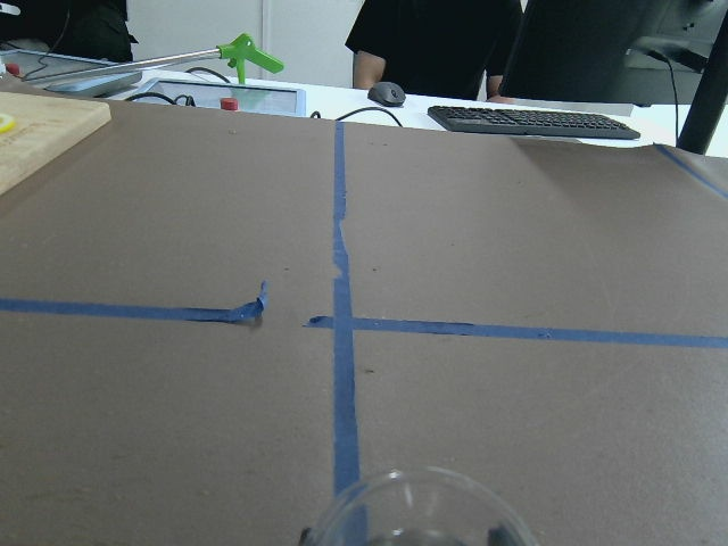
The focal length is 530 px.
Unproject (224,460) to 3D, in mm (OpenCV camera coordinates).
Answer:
(-53, 72, 200)

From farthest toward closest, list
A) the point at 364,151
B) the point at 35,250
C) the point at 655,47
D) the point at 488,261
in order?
the point at 655,47 → the point at 364,151 → the point at 488,261 → the point at 35,250

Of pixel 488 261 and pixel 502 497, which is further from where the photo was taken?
pixel 488 261

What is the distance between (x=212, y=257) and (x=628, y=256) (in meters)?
0.301

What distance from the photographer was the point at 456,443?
0.220 meters

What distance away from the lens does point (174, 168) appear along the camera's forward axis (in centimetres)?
44.4

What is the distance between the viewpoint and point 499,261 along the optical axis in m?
0.365

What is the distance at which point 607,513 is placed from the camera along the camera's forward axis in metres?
0.199

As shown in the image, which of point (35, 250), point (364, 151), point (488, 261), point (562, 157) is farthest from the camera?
point (562, 157)

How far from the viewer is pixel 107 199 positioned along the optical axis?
1.244 feet

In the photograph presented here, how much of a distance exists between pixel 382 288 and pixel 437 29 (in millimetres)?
1398

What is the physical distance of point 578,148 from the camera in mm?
634

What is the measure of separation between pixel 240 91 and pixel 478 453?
934 millimetres

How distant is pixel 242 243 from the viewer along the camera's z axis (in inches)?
13.60

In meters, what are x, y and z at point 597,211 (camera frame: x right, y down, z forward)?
(0.207, -0.054, 0.469)

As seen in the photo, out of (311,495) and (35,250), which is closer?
(311,495)

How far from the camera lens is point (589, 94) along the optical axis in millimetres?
730

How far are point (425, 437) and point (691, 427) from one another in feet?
0.420

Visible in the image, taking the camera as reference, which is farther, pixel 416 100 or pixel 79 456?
pixel 416 100

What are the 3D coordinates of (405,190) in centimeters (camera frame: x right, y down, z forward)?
(3.5, -7.0, 45.9)

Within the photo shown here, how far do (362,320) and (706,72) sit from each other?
678 mm

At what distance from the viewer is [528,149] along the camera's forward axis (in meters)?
0.612
